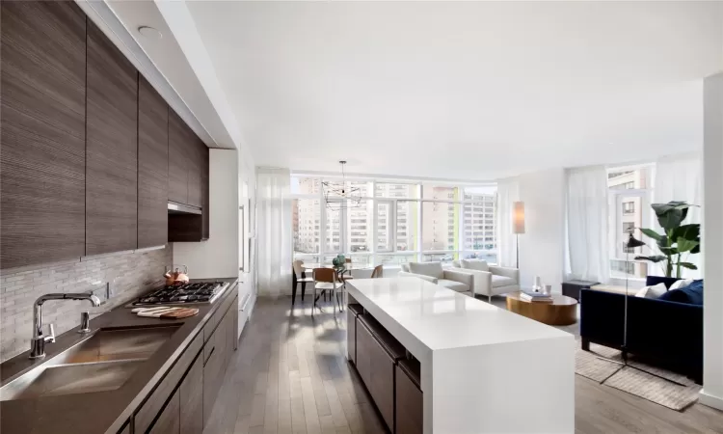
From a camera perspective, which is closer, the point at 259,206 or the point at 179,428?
the point at 179,428

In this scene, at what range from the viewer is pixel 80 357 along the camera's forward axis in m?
1.59

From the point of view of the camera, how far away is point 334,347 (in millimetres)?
3703

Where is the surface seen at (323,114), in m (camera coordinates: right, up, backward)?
(-0.39, 1.05, -3.33)

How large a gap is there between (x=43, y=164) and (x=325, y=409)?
227 centimetres

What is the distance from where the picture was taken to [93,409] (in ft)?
3.34

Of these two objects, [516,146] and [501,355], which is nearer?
[501,355]

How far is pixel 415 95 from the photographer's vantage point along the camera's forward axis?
9.32 feet

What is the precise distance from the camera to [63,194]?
3.70 ft

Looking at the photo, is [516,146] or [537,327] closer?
[537,327]

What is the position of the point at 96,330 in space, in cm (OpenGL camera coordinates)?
(-143, -61, -176)

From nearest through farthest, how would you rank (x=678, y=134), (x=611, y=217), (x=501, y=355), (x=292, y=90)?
(x=501, y=355) → (x=292, y=90) → (x=678, y=134) → (x=611, y=217)

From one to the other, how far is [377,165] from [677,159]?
4.71 m

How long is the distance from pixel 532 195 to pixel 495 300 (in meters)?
2.38

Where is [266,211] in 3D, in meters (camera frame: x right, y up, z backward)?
(-1.84, 0.10, -6.33)

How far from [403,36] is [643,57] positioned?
5.54 ft

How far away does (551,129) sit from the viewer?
386 cm

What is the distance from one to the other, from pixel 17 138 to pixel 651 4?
2.74 meters

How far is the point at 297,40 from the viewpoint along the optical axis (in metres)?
2.01

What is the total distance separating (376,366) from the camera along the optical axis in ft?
7.47

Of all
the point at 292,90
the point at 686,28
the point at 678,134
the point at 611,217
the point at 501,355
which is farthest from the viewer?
the point at 611,217

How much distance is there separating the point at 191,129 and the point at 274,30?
4.84 feet

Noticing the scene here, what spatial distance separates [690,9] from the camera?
174 centimetres
